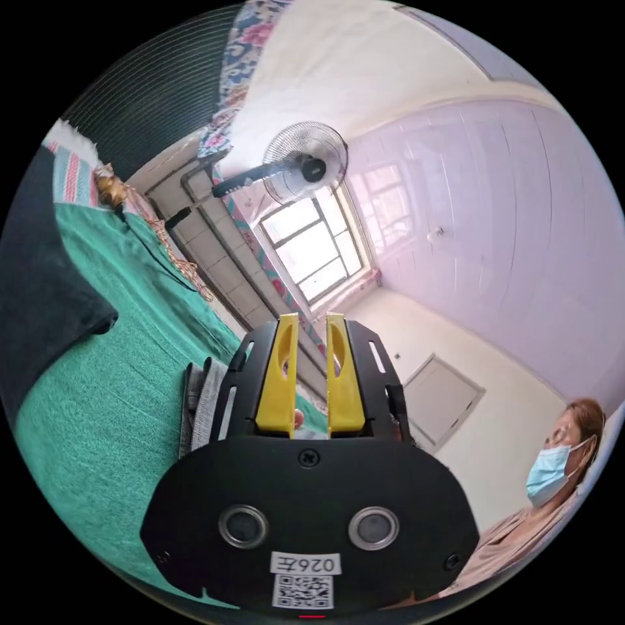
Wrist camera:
What's the camera depth reading for the point at <449, 414> (meters)? around 2.52 m
Estimate the distance from the camera to the point at <203, 344>. (in meters) around 0.51 m
Compute the depth of the point at <446, 381> in camera coordinates. (in meters) around 2.92 m
